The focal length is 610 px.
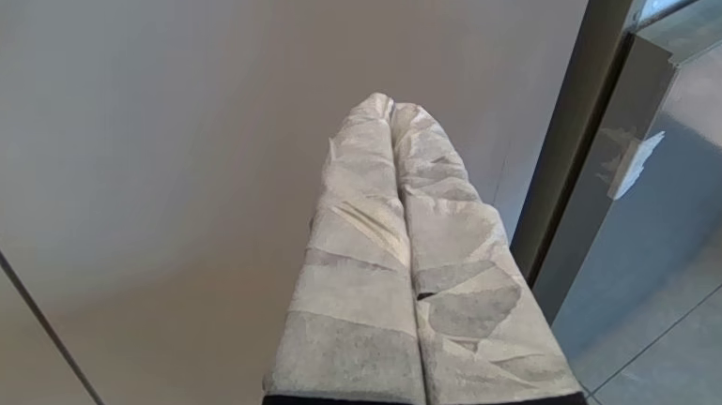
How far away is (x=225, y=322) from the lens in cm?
54.2

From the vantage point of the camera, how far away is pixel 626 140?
67.9 cm

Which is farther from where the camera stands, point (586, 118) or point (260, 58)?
point (586, 118)

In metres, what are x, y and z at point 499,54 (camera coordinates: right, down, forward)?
(0.121, -0.130, 0.532)

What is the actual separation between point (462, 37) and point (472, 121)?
104 mm

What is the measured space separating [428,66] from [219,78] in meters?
0.182

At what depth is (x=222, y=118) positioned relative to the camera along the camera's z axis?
0.388 metres

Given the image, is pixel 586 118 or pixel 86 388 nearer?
pixel 86 388

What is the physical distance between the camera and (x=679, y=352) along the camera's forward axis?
49.63 inches

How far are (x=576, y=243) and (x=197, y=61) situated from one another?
63.5 centimetres

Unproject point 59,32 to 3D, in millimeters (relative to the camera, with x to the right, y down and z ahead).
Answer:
(-147, -83, 286)

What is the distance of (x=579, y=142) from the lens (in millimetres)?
743

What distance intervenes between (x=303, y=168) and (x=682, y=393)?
3.474 ft

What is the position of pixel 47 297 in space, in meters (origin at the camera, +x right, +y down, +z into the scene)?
(-0.205, 0.062, 0.395)

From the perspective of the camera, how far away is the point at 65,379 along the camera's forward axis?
462 mm

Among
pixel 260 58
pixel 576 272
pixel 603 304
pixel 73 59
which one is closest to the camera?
pixel 73 59

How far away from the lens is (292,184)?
1.539ft

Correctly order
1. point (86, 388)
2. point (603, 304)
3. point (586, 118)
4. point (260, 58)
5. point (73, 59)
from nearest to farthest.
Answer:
1. point (73, 59)
2. point (260, 58)
3. point (86, 388)
4. point (586, 118)
5. point (603, 304)

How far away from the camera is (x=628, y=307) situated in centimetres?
124.9

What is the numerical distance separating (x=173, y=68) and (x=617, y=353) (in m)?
1.165

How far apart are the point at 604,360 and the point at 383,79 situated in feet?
3.283

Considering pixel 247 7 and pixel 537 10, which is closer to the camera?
pixel 247 7

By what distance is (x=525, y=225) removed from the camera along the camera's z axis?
0.885 meters
